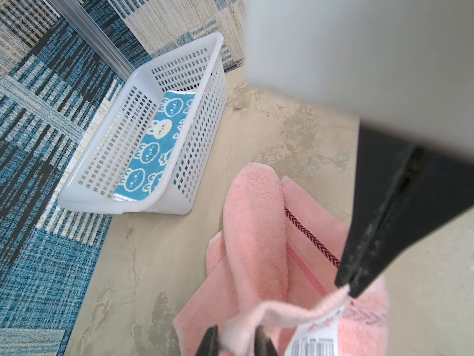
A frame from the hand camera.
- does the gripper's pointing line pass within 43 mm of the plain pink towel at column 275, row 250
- no
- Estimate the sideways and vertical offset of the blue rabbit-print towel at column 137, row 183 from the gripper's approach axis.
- 185 mm to the left, then 95 mm down
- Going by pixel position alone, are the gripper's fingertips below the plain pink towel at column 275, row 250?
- yes
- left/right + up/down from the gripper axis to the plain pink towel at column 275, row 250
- 47 mm to the right, then 84 mm down
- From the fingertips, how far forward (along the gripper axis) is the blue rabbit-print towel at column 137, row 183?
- 319 mm
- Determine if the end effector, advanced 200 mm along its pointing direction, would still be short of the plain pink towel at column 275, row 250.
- no
